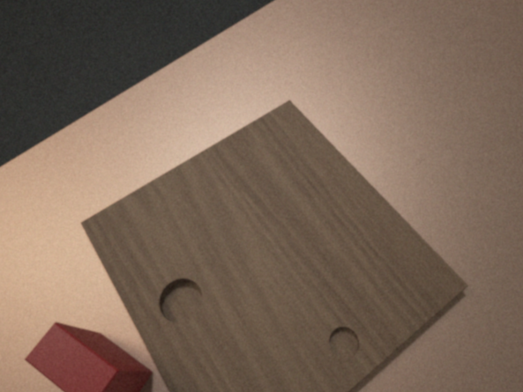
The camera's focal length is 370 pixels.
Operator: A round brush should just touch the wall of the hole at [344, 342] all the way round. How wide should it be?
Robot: 1.8 centimetres.
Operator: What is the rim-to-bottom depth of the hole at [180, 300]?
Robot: 0.8 centimetres.
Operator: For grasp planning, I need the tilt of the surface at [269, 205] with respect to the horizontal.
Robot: 0 degrees.
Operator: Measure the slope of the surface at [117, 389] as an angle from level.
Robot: 90 degrees.
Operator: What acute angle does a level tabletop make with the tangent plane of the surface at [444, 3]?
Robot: 0 degrees.
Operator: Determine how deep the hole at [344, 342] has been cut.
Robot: 0.5 centimetres.
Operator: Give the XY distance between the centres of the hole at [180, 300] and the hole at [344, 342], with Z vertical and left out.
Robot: 10.1 centimetres.
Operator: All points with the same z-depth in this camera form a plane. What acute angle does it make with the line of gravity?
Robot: 64 degrees.
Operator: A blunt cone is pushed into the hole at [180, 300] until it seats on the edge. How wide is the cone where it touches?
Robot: 2.7 centimetres.
